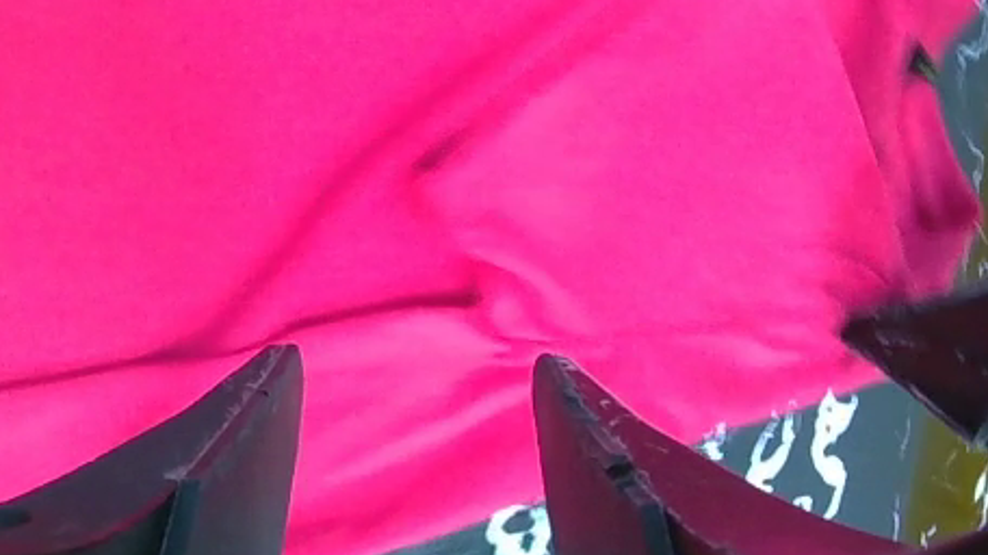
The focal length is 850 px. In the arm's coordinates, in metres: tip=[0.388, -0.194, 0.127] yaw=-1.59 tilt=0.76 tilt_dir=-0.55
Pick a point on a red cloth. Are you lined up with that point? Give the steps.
Red cloth: pixel (432, 59)
Where the gripper would land if lowered vertically: (250, 246)
Offset right in the image ≈ 0.057 m
Offset up in the image ≈ 0.055 m
Image right, in the arm's axes = (cos(yaw), sin(yaw)) = (cos(-1.59), sin(-1.59)) = (-0.019, -1.000)
Image up, in the arm's axes = (-sin(yaw), cos(yaw)) = (1.000, -0.019)
Move = offset right * image right + offset up * image up = 0.057 * (-0.019, -1.000) + 0.055 * (1.000, -0.019) = (0.054, -0.058) m
New position = tip + move = (0.388, -0.194) + (0.054, -0.058) = (0.442, -0.252) m
Length of the move = sqrt(0.054^2 + (-0.058)^2) = 0.079 m
Lined up (within 0.02 m)? 0.079 >= 0.02, so no
